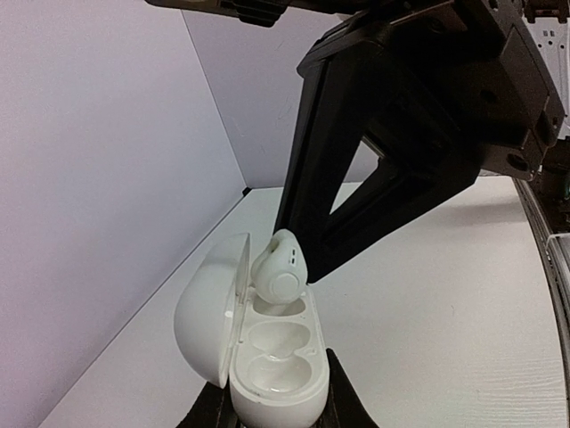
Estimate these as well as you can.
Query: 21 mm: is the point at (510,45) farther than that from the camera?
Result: yep
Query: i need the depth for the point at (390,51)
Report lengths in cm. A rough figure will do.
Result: ~7 cm
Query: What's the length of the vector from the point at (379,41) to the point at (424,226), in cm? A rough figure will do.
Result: ~51 cm
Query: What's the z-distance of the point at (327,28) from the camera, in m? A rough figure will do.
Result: ~0.60 m
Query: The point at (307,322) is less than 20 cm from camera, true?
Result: yep
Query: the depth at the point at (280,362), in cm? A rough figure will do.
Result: ~7 cm
